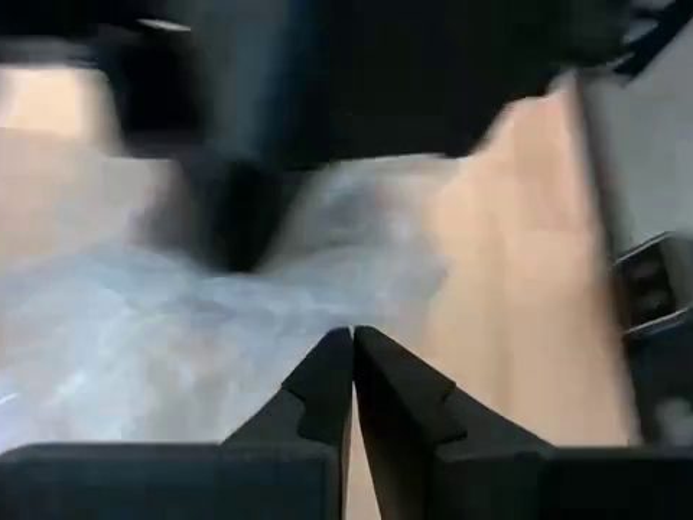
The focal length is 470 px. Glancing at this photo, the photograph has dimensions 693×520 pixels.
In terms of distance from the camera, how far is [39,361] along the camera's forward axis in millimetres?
235

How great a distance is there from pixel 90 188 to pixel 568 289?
0.306 meters

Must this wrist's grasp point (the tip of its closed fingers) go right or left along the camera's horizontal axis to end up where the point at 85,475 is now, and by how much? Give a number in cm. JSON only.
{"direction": "left", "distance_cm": 2.1}

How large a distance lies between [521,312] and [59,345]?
0.264 meters

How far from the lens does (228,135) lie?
13.2 cm

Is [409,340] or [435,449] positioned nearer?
[435,449]

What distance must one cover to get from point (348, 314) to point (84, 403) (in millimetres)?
149

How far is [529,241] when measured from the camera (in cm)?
30.9

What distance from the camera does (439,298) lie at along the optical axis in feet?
0.927

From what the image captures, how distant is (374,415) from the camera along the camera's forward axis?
0.085m

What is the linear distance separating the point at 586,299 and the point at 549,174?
0.094m

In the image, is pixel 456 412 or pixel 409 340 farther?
pixel 409 340

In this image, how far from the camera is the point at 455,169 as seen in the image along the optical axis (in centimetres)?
32.9

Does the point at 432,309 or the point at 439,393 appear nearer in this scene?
the point at 439,393

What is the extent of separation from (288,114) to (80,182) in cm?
23.4

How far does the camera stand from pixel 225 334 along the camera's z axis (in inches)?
10.19

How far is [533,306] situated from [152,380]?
22.3 centimetres

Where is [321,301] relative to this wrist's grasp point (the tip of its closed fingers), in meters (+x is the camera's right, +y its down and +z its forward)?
(-0.017, 0.004, 0.162)

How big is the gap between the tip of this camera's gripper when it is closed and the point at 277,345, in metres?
0.158

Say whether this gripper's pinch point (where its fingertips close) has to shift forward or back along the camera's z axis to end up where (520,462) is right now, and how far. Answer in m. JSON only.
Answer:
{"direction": "back", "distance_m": 0.070}

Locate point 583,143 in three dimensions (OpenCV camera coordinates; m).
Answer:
(0.171, -0.084, 0.353)

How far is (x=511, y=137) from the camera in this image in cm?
34.8

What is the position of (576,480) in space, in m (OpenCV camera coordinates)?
(0.017, 0.017, 0.036)

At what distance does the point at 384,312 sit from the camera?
273 millimetres

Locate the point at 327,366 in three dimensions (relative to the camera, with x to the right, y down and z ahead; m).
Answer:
(-0.004, 0.019, 0.081)
